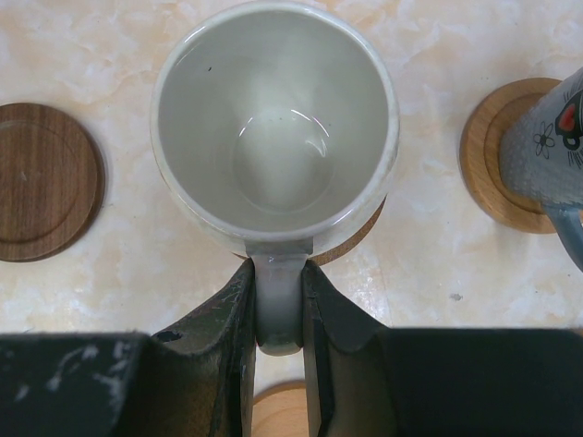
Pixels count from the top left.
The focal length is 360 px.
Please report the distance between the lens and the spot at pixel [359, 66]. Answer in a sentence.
It's roughly 12.2 cm from the lens.

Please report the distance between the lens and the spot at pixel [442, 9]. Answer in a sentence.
It's roughly 21.6 cm from the lens.

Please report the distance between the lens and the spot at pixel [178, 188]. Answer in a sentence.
It's roughly 11.2 cm from the lens.

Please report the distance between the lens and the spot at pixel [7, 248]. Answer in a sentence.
It's roughly 19.7 cm from the lens.

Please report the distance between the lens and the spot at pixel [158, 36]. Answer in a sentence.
It's roughly 21.3 cm from the lens.

